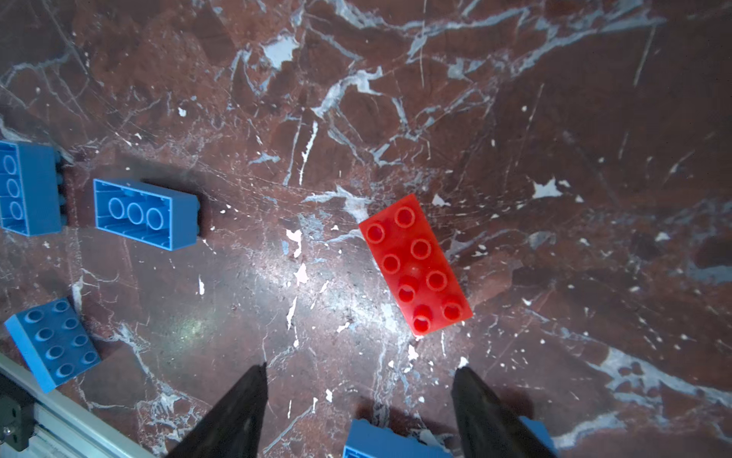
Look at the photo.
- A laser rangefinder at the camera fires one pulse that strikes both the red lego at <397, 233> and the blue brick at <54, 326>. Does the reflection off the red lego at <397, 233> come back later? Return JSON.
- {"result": "no"}
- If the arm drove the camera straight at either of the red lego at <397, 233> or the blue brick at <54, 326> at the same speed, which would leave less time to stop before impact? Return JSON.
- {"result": "the red lego"}
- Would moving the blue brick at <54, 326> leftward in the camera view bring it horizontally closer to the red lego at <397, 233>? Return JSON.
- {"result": "no"}
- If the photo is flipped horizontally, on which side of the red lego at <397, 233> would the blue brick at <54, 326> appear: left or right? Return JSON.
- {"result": "right"}
